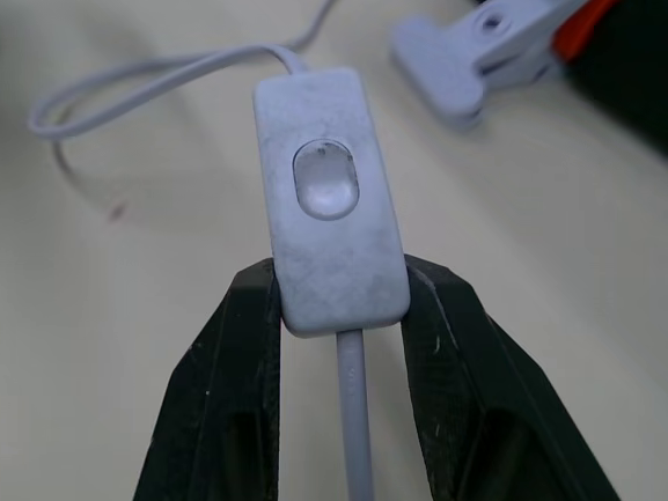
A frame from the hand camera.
The small white oblong switch is how far from the camera? Round it.
I'd estimate 3 inches.
